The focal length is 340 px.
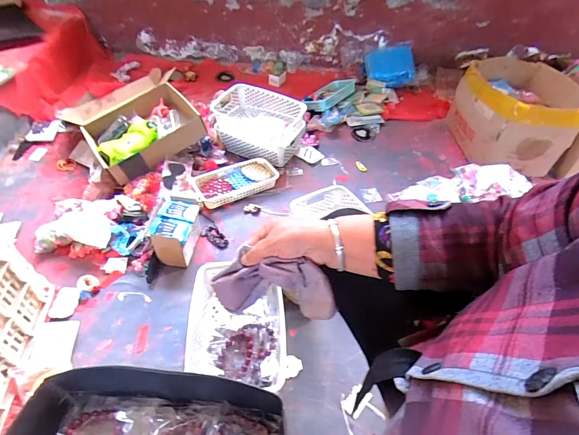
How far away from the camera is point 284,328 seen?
2.475 ft

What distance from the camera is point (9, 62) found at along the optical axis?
127.6 centimetres

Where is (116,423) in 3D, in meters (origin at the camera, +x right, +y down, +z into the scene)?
(-0.293, 0.349, 0.576)

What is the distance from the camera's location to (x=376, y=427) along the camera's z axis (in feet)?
2.128

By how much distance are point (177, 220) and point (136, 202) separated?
197 mm

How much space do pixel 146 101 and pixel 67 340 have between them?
0.837 m

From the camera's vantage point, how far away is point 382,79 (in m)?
1.606

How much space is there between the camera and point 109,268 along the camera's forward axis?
35.33 inches

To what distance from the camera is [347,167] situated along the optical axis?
1253mm

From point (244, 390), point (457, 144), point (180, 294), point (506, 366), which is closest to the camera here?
point (506, 366)

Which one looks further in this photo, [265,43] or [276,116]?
[265,43]

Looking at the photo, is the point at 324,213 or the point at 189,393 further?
the point at 324,213

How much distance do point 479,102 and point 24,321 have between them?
58.19 inches

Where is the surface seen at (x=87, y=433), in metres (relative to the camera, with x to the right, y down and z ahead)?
(-0.338, 0.361, 0.569)

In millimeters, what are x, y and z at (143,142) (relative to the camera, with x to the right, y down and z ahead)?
(-463, -238, 1076)

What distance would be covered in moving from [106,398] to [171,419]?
0.127m

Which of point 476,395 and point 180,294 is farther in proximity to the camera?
point 180,294

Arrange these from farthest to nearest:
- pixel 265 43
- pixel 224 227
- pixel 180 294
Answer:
pixel 265 43 → pixel 224 227 → pixel 180 294

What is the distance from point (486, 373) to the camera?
0.679 feet

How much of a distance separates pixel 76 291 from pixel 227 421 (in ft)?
1.699

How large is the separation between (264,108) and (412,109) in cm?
69.2

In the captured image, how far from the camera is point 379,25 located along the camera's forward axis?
1616 mm

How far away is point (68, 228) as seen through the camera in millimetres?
916
